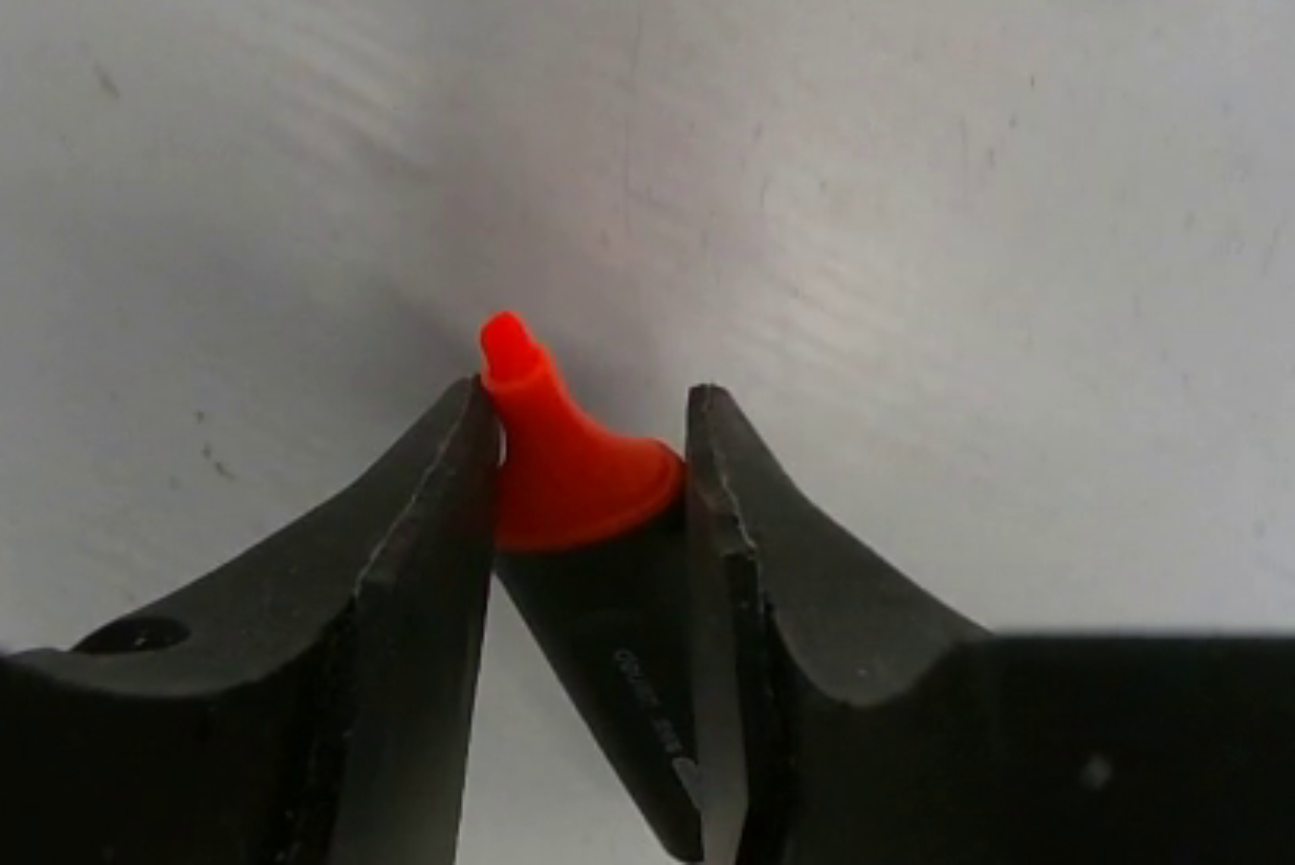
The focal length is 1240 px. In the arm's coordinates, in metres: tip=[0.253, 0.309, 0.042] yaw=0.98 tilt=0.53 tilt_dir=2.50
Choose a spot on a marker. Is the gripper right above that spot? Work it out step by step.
Marker: at (592, 514)
Going straight down, the gripper lands at: (593, 413)
Offset right in the picture ≈ -0.001 m
Offset up in the picture ≈ -0.011 m
Picture right, in the arm's axes = (cos(yaw), sin(yaw)) = (cos(0.98), sin(0.98)) = (0.557, 0.830)
Picture up, in the arm's axes = (-sin(yaw), cos(yaw)) = (-0.830, 0.557)
Move = offset right * picture right + offset up * picture up = -0.001 * (0.557, 0.830) + (-0.011) * (-0.830, 0.557) = (0.009, -0.007) m
New position = tip + move = (0.253, 0.309) + (0.009, -0.007) = (0.262, 0.302) m
Length of the move = sqrt(0.009^2 + (-0.007)^2) = 0.011 m
Lined up (within 0.02 m)? 0.011 < 0.02, so yes
